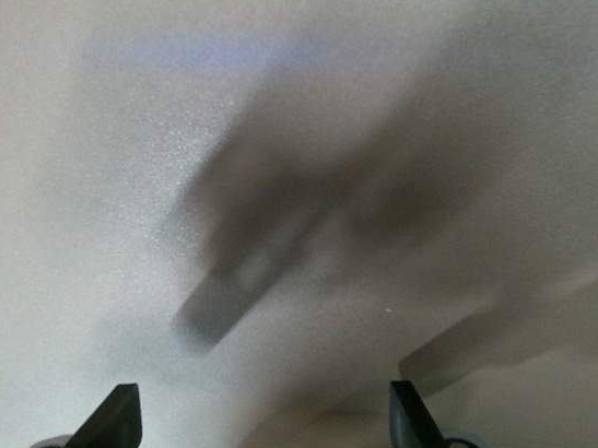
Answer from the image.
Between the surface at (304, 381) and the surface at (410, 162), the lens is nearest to the surface at (410, 162).
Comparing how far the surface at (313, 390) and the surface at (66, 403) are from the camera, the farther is the surface at (66, 403).
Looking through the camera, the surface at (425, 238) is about twelve centimetres away.
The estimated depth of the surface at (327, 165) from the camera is twelve centimetres.
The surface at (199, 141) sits twelve centimetres from the camera.
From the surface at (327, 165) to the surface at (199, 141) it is four centimetres.
